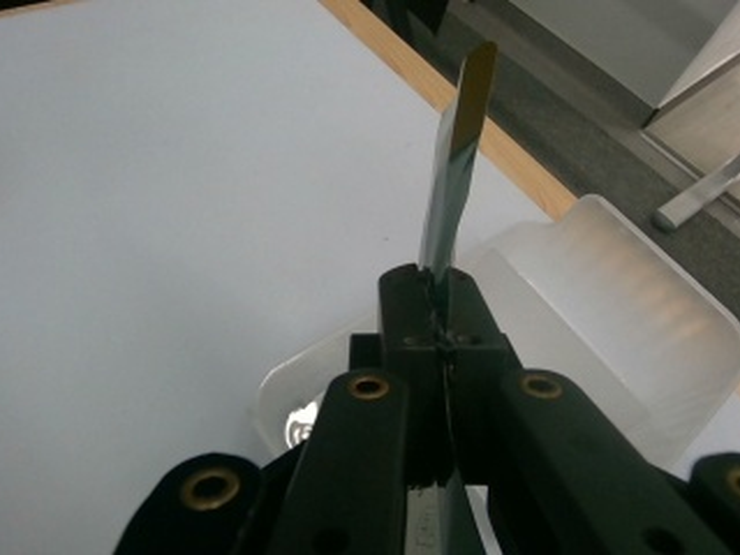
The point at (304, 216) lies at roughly 14.5 in from the camera.
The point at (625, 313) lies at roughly 12.9 in from the camera.
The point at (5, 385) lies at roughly 10.9 in from the camera.
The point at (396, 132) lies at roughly 17.0 in from the camera.
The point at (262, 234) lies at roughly 14.0 in from the camera.
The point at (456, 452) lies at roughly 3.0 in from the camera.
